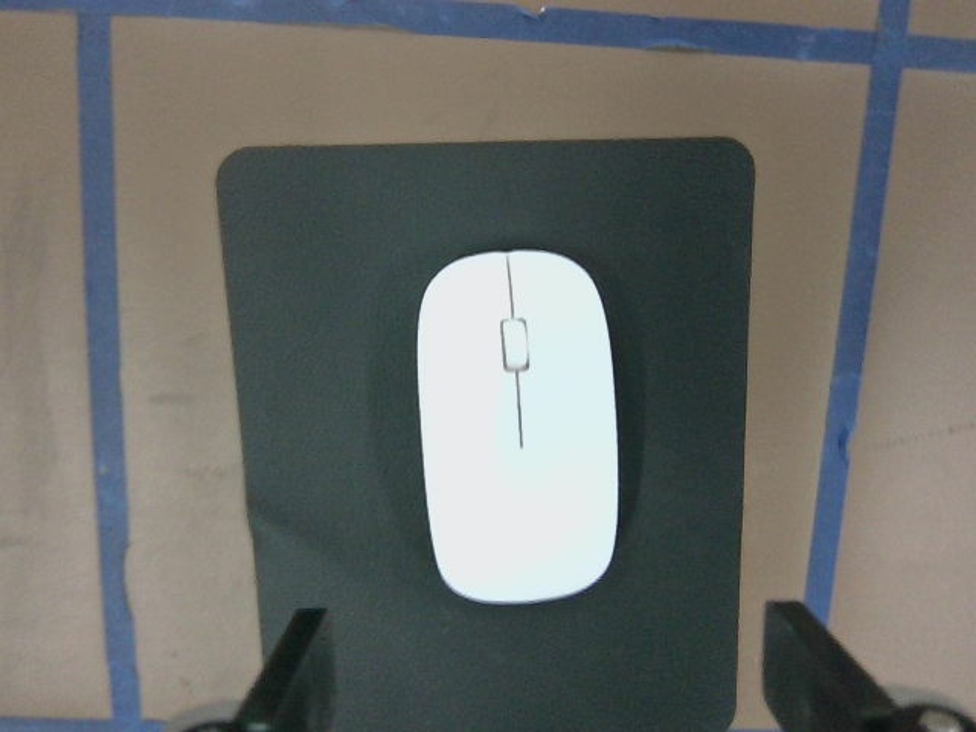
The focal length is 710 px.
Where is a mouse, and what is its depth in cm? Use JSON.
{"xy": [516, 400], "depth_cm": 20.5}
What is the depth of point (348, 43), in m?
0.208
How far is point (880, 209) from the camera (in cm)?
22.5
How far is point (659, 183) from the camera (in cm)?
22.0
